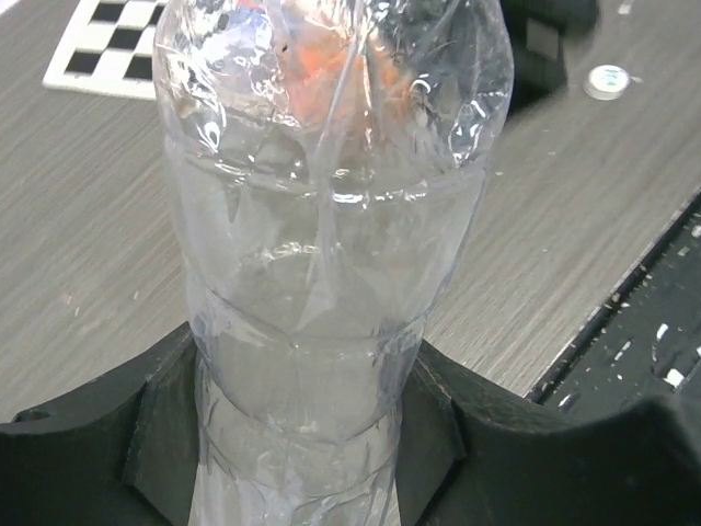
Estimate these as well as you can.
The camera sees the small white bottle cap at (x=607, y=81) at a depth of 42.4cm.
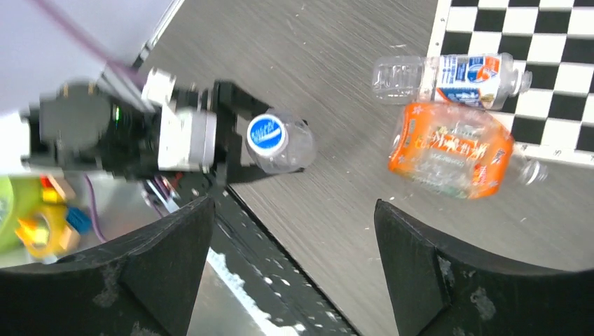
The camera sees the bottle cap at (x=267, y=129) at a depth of 23.1cm.
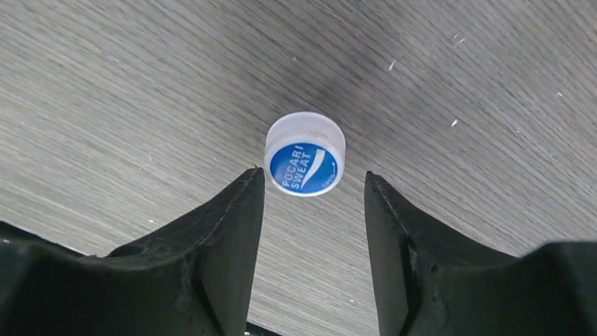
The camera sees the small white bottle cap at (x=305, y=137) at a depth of 12.7cm.
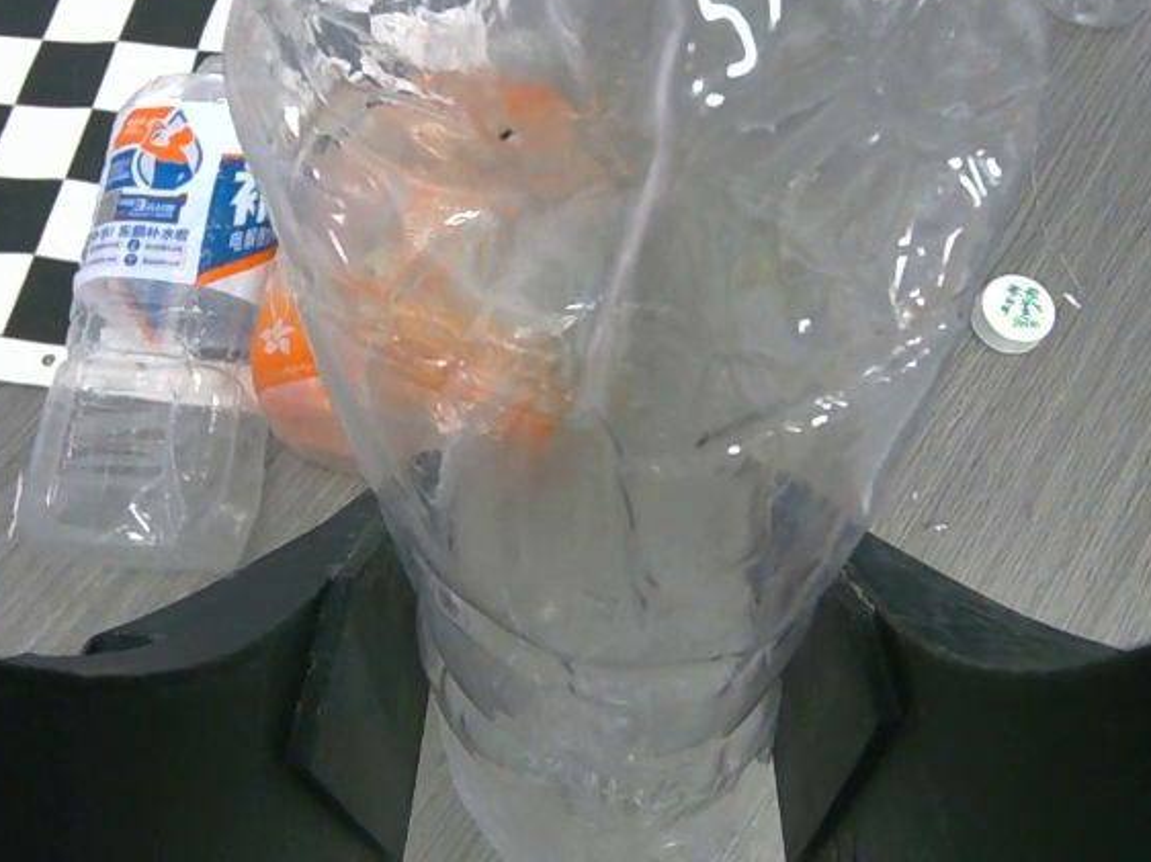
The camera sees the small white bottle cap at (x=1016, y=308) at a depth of 35.0cm.
